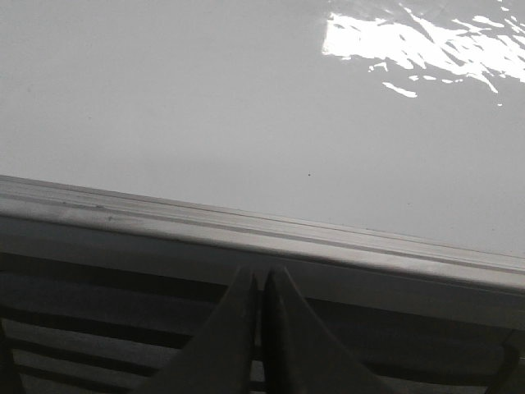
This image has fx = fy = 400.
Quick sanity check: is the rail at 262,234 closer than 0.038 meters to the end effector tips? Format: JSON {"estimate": false}
